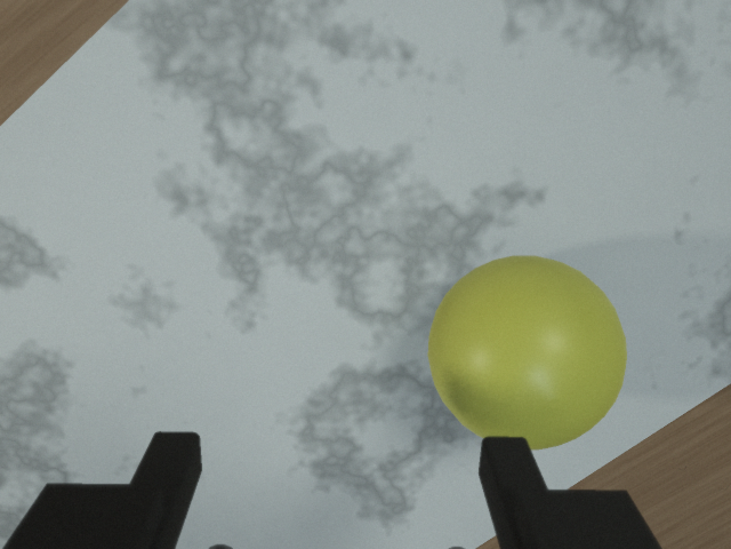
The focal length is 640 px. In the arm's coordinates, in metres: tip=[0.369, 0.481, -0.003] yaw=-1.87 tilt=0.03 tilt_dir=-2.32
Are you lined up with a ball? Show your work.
Ball: at (528, 351)
Where the gripper would land: (338, 314)
Offset right in the picture: about 0.048 m
Offset up in the picture: about 0.014 m (measured parallel to the ground, though from here the point appears below the landing spot)
Picture right, in the arm's axes = (cos(yaw), sin(yaw)) = (cos(-1.87), sin(-1.87)) = (-0.295, -0.956)
Picture up, in the arm's axes = (-sin(yaw), cos(yaw)) = (0.956, -0.295)
Move = offset right * picture right + offset up * picture up = 0.048 * (-0.295, -0.956) + 0.014 * (0.956, -0.295) = (-0.001, -0.050) m
Target = tip + move = (0.369, 0.481) + (-0.001, -0.050) = (0.368, 0.431) m
Length of the move = sqrt((-0.001)^2 + (-0.050)^2) = 0.050 m
Lined up (within 0.02 m)? 0.050 >= 0.02, so no
